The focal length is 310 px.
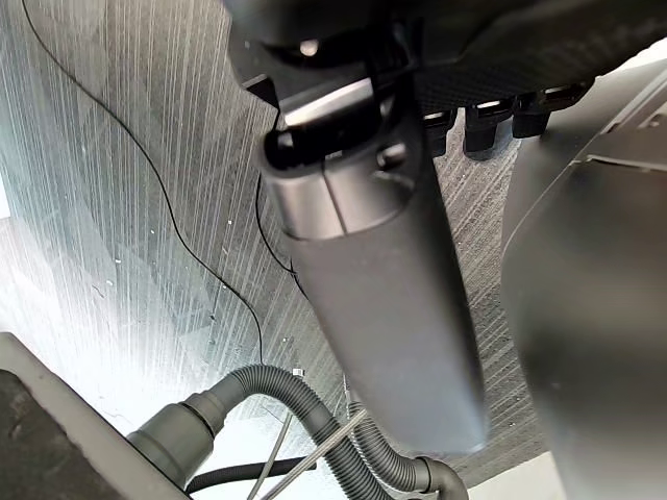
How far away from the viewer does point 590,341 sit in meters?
0.077

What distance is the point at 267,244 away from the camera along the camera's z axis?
77.3cm

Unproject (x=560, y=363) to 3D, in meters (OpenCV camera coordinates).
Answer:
(0.056, 0.028, 0.081)

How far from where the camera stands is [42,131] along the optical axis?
0.860 meters

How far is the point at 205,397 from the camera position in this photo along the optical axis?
36.3 cm

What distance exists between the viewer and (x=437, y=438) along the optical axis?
69 mm

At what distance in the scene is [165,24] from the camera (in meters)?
0.656

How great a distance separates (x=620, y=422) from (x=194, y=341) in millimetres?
1063

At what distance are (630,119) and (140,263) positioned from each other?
1069 mm

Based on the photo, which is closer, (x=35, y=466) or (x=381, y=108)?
(x=381, y=108)

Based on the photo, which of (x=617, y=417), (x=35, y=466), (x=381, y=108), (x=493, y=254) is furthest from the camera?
(x=493, y=254)

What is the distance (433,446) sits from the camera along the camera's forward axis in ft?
0.233

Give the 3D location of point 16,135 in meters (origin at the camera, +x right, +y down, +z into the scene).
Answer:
(-0.943, -0.341, 0.893)

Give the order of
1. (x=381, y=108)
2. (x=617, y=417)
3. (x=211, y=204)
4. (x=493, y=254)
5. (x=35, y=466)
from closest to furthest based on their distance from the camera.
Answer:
(x=381, y=108), (x=617, y=417), (x=35, y=466), (x=493, y=254), (x=211, y=204)

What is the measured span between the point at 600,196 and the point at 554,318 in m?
0.035

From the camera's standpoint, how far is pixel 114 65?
72.5 centimetres

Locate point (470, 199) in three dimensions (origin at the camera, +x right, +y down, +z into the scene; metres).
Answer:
(0.207, -0.086, 0.504)

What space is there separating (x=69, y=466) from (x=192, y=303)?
76.6cm

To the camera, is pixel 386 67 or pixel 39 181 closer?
pixel 386 67

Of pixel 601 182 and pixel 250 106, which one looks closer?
pixel 601 182

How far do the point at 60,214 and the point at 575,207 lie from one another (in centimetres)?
125.4

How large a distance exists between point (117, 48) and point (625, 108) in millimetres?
950

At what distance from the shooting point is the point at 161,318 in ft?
3.200
